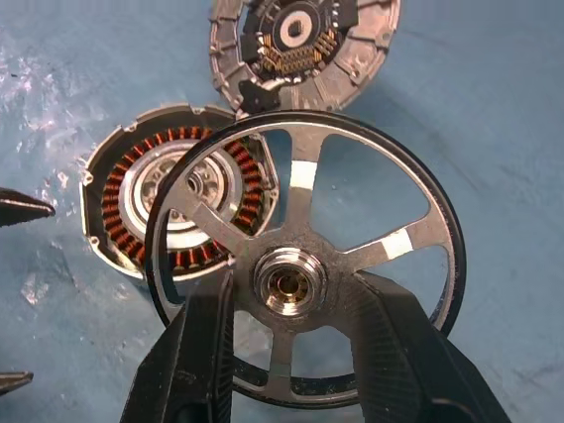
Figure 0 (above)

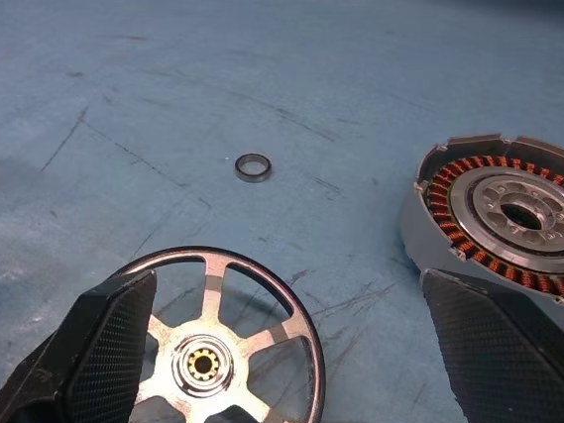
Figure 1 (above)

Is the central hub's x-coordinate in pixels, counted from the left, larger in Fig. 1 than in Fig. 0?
no
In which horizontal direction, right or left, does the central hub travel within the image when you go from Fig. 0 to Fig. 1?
left
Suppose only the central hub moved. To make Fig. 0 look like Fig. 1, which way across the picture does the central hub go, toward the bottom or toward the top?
toward the bottom
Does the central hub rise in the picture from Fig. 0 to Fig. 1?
no
